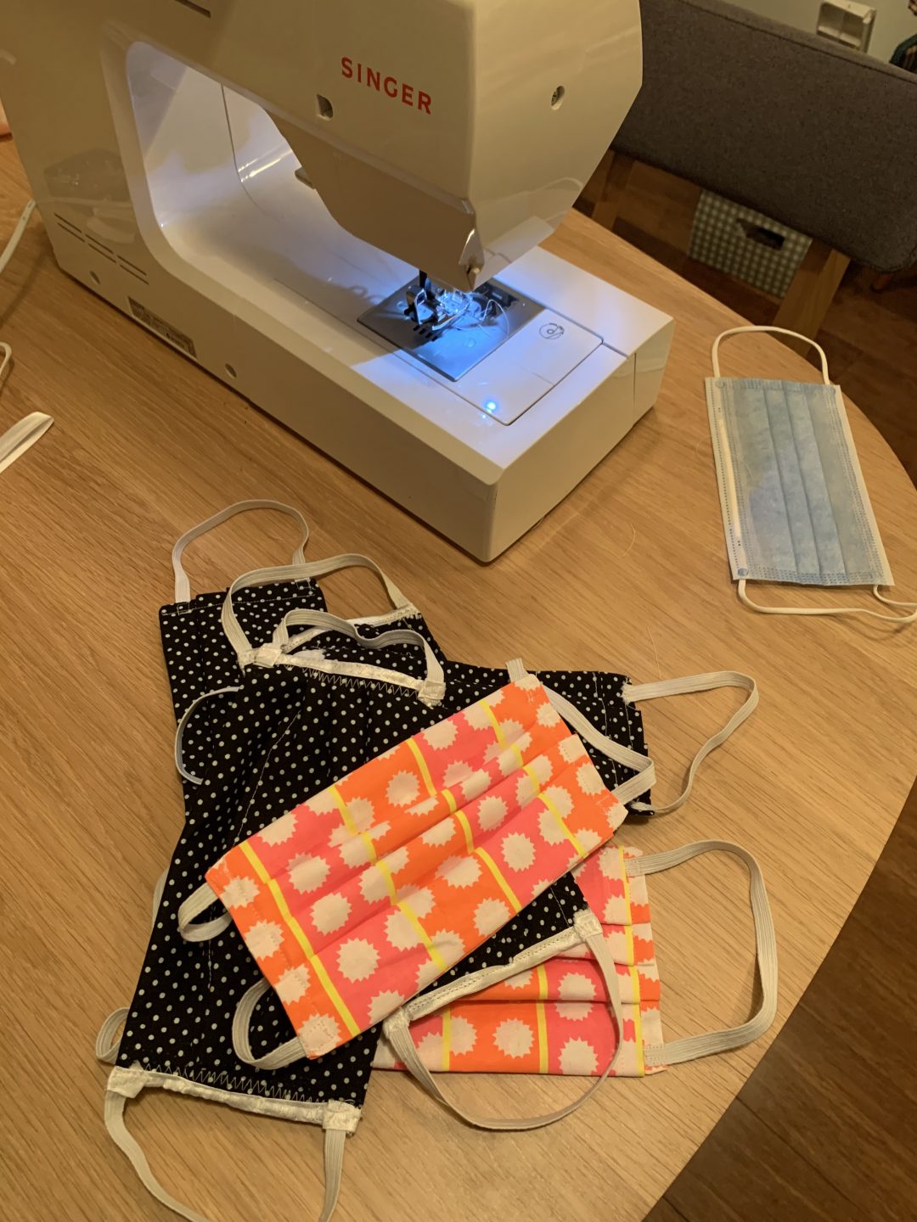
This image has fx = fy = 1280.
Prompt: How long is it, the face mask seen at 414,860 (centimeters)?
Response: 17.4

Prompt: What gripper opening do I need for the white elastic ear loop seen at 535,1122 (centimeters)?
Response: 9.1

